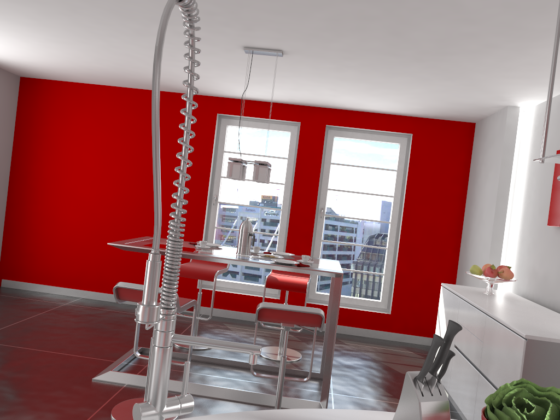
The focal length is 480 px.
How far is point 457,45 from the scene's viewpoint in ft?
10.5

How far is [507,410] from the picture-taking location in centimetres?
112

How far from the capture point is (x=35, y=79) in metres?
5.96

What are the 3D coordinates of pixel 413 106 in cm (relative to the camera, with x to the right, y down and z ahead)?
(140, -109, 511)

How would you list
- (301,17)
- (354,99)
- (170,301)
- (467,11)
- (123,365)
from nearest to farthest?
1. (170,301)
2. (467,11)
3. (301,17)
4. (123,365)
5. (354,99)

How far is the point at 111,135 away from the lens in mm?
5883

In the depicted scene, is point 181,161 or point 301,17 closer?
point 181,161

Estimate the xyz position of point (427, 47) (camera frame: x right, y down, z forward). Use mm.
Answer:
(1008, -1105, 3306)

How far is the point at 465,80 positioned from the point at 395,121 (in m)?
1.66

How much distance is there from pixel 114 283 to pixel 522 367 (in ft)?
15.3

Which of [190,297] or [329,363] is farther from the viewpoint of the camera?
[190,297]

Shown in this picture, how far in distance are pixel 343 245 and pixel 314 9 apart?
3.38m

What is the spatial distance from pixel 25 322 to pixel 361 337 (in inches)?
140

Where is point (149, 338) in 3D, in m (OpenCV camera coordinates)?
(-1.24, 1.23, 4.62)

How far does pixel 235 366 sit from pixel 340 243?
86.2 inches

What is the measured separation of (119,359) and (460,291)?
2.84m

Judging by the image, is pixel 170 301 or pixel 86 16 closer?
pixel 170 301

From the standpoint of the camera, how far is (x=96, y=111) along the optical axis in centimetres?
589

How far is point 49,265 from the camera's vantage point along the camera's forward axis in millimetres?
5955

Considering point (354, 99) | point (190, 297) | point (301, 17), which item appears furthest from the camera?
point (190, 297)

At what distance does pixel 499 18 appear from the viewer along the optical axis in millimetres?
2708

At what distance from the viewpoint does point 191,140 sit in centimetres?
580

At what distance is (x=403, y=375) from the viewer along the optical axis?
443cm
